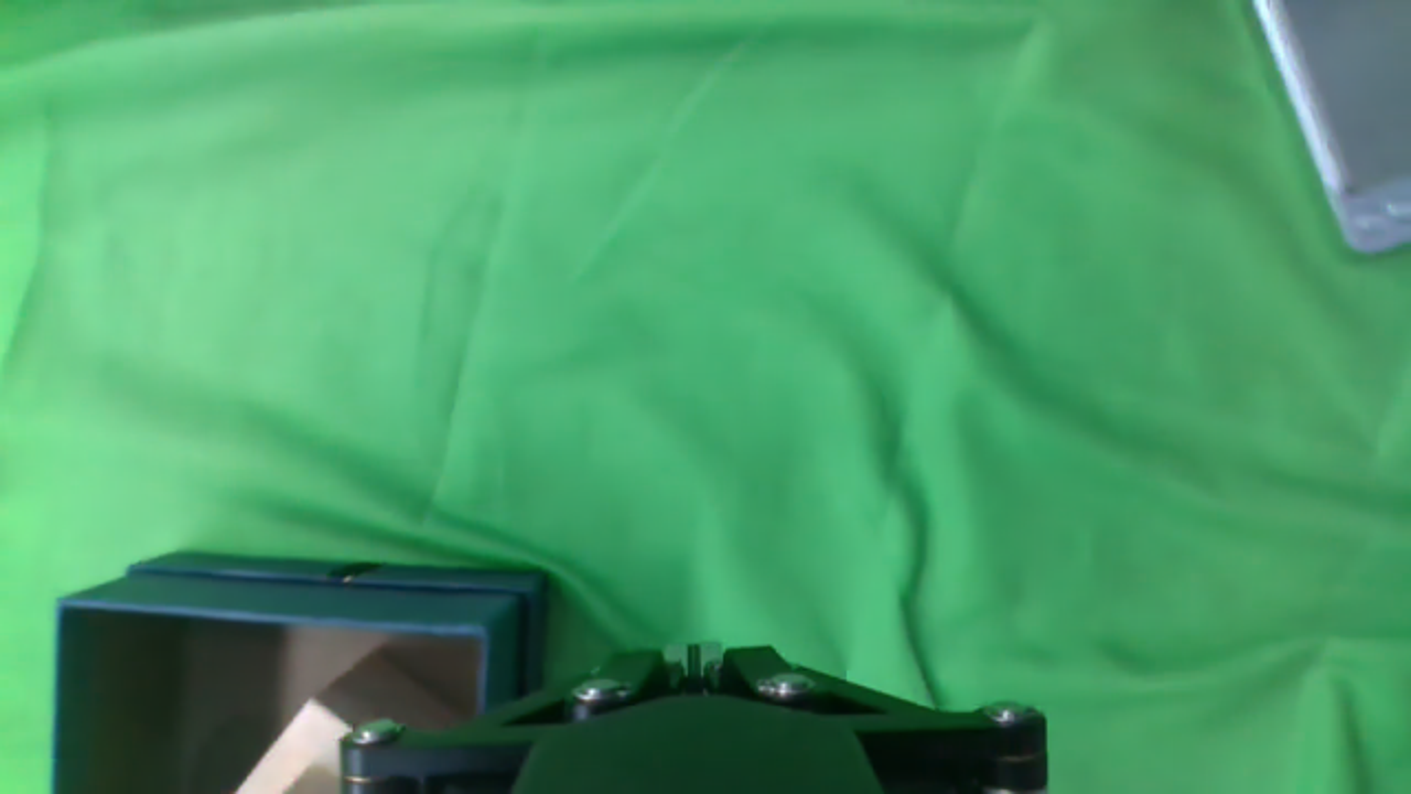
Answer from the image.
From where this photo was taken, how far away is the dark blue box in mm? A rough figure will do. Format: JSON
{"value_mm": 399}
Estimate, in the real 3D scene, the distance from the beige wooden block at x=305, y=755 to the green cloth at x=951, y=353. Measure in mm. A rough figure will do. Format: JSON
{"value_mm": 276}
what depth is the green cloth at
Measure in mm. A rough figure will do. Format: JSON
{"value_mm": 396}
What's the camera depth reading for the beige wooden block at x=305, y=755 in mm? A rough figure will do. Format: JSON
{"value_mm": 337}
